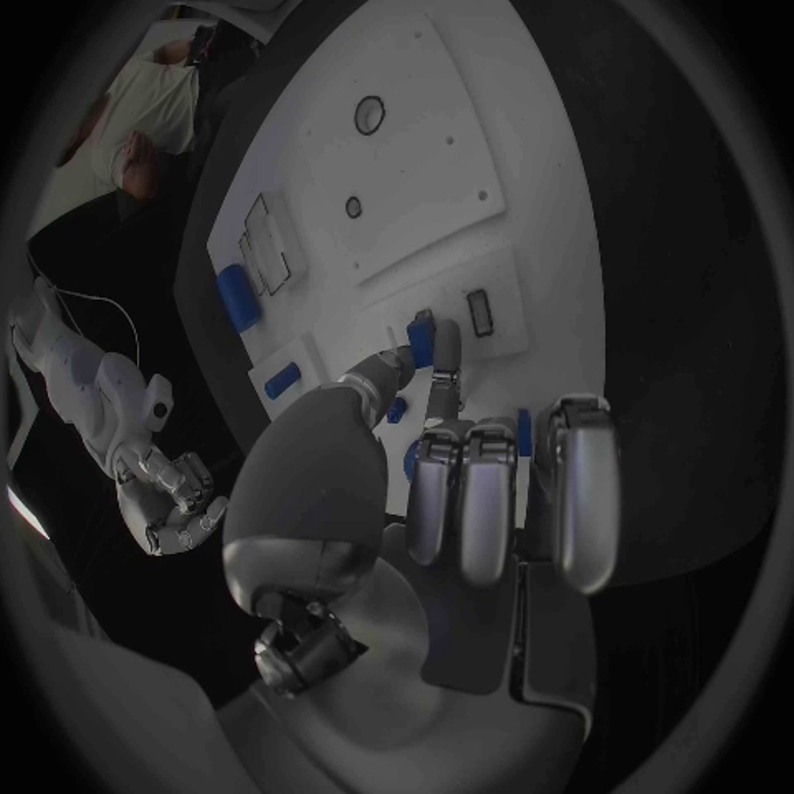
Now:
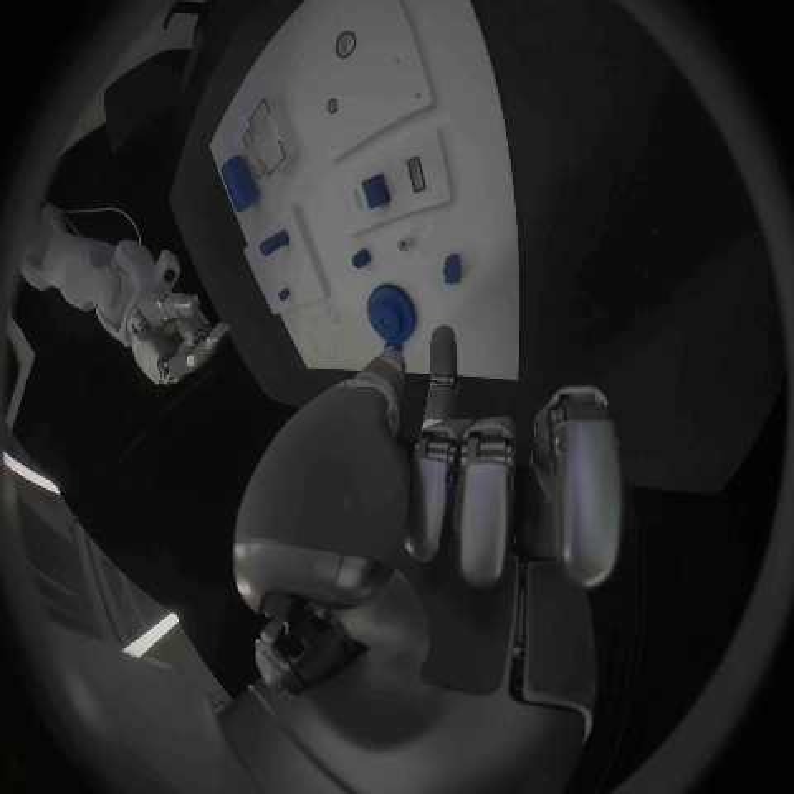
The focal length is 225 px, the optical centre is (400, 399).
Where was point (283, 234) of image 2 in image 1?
[293, 368]
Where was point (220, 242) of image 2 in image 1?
[224, 353]
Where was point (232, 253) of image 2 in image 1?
[237, 369]
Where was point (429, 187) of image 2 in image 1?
[498, 331]
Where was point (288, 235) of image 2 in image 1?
[299, 370]
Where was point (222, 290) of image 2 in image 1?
[228, 401]
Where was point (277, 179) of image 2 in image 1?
[282, 298]
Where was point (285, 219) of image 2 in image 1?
[295, 349]
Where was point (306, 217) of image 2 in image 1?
[322, 350]
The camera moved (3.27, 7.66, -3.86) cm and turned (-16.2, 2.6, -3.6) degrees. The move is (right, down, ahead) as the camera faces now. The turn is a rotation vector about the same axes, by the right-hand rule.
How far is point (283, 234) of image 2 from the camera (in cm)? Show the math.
Same point in image 1: (293, 368)
Lens distortion: too large to triangulate
Depth ≈ 22.8 cm
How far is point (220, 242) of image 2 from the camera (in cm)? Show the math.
Same point in image 1: (224, 353)
Lens distortion: too large to triangulate
Depth ≈ 32.0 cm
